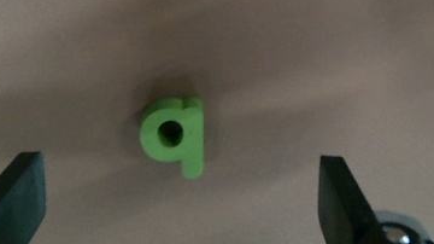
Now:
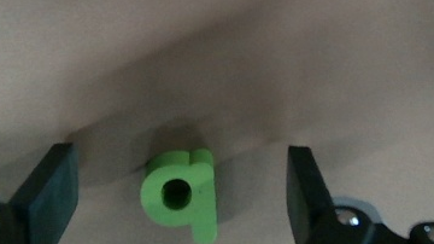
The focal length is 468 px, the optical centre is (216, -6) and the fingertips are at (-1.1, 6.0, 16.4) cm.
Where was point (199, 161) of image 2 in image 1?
[191, 106]
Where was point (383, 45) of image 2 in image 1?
[351, 15]
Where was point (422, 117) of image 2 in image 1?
[380, 78]
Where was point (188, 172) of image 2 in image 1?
[181, 115]
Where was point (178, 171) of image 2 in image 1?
[173, 114]
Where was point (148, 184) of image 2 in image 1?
[147, 124]
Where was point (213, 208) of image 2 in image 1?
[201, 148]
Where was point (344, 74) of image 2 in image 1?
[317, 39]
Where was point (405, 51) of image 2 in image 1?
[369, 21]
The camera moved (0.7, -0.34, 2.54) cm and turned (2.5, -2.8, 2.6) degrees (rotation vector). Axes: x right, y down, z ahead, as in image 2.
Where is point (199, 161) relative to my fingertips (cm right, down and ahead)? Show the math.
Match in image 1: (191, 106)
Lens distortion: small
Corrected for the turn = (191, 106) rotated by (-2.5, 2.8, -2.6) degrees = (219, 128)
Parallax in y = 128 − 161 = -33 px
Pixels from centre = 128 − (-6) = 134 px
Depth = (focal length × move down − pixels from centre × move ahead) ÷ parallax = (468 × (-0.34) − 134 × 2.54) ÷ (-33) = (-159.12 − 340.36) ÷ (-33) = -499.48 ÷ (-33) = 15.1 cm
Right of the camera = (x − centre x) × depth ÷ focal length = (199 − 216) × 15.1 ÷ 468 = -0.5 cm
Down from the camera = (y − centre y) × depth ÷ focal length = (161 − (-6)) × 15.1 ÷ 468 = 5.4 cm
From the fingertips = (right, down, depth) − fingertips = (-0.5, 5.4, 15.1) − (-1.1, 6.0, 16.4) = (0.6, -0.6, -1.3) cm
Is that point where the fingertips would close? yes
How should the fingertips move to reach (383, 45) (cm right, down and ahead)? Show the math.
Match in image 1: (351, 15)
Lens distortion: small
Corrected for the turn = (351, 15) rotated by (-2.5, 2.8, -2.6) degrees = (378, 29)
Parallax in y = 29 − 45 = -16 px
Pixels from centre = 29 − (-6) = 35 px
Depth = (focal length × move down − pixels from centre × move ahead) ÷ parallax = (468 × (-0.34) − 35 × 2.54) ÷ (-16) = (-159.12 − 88.9) ÷ (-16) = -248.02 ÷ (-16) = 15.5 cm
Right of the camera = (x − centre x) × depth ÷ focal length = (383 − 216) × 15.5 ÷ 468 = 5.5 cm
Down from the camera = (y − centre y) × depth ÷ focal length = (45 − (-6)) × 15.5 ÷ 468 = 1.7 cm
From the fingertips = (right, down, depth) − fingertips = (5.5, 1.7, 15.5) − (-1.1, 6.0, 16.4) = (6.6, -4.3, -0.9) cm
Is that point where the fingertips would close? no
